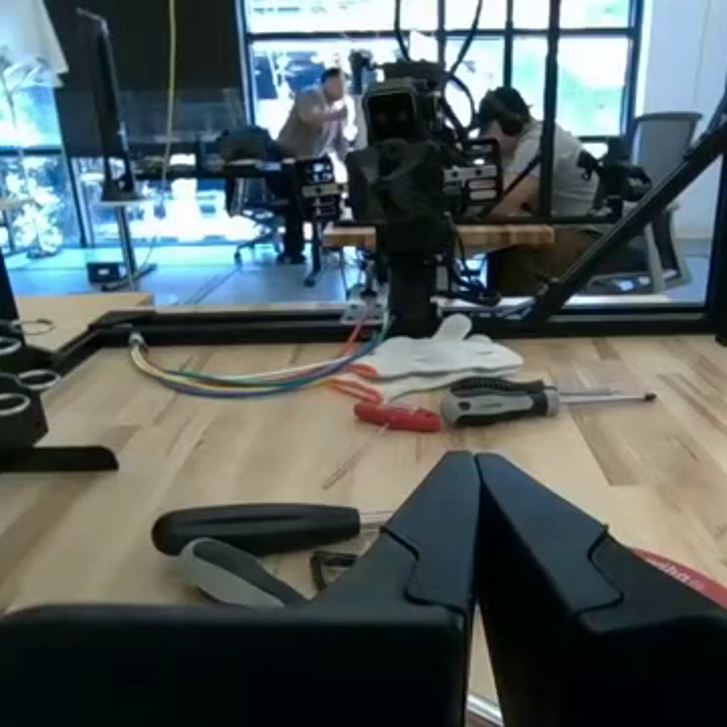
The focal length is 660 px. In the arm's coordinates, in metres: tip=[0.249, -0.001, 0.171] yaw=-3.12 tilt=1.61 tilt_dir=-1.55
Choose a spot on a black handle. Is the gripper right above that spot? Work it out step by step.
Black handle: pixel (261, 528)
Where the gripper would land: below the picture
Error right in the picture ≈ -0.108 m
Error up in the picture ≈ 0.241 m
Picture right, in the arm's axes = (cos(yaw), sin(yaw)) = (cos(-3.12), sin(-3.12)) = (-1.000, -0.022)
Picture up, in the arm's axes = (-sin(yaw), cos(yaw)) = (0.022, -1.000)
Move = error right × picture right + error up × picture up = -0.108 × (-1.000, -0.022) + 0.241 × (0.022, -1.000) = (0.113, -0.239) m
Goal = tip + move = (0.249, -0.001) + (0.113, -0.239) = (0.362, -0.240) m
Length of the move = √(0.113² + (-0.239)²) = 0.264 m
Lined up (within 0.02 m)? 0.264 ≥ 0.02, so no
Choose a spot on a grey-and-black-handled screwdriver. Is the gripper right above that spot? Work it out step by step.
Grey-and-black-handled screwdriver: pixel (481, 402)
Where the gripper would land: below the picture
Error right in the picture ≈ 0.037 m
Error up in the picture ≈ 0.415 m
Picture right, in the arm's axes = (cos(yaw), sin(yaw)) = (cos(-3.12), sin(-3.12)) = (-1.000, -0.022)
Picture up, in the arm's axes = (-sin(yaw), cos(yaw)) = (0.022, -1.000)
Move = error right × picture right + error up × picture up = 0.037 × (-1.000, -0.022) + 0.415 × (0.022, -1.000) = (-0.028, -0.416) m
Goal = tip + move = (0.249, -0.001) + (-0.028, -0.416) = (0.221, -0.417) m
Length of the move = √((-0.028)² + (-0.416)²) = 0.417 m
Lined up (within 0.02 m)? 0.417 ≥ 0.02, so no
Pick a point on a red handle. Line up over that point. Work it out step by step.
Red handle: pixel (404, 421)
Where the gripper would land: below the picture
Error right in the picture ≈ -0.027 m
Error up in the picture ≈ 0.401 m
Picture right, in the arm's axes = (cos(yaw), sin(yaw)) = (cos(-3.12), sin(-3.12)) = (-1.000, -0.022)
Picture up, in the arm's axes = (-sin(yaw), cos(yaw)) = (0.022, -1.000)
Move = error right × picture right + error up × picture up = -0.027 × (-1.000, -0.022) + 0.401 × (0.022, -1.000) = (0.036, -0.400) m
Goal = tip + move = (0.249, -0.001) + (0.036, -0.400) = (0.285, -0.401) m
Length of the move = √(0.036² + (-0.400)²) = 0.402 m
Lined up already (within 0.02 m)? 0.402 ≥ 0.02, so no
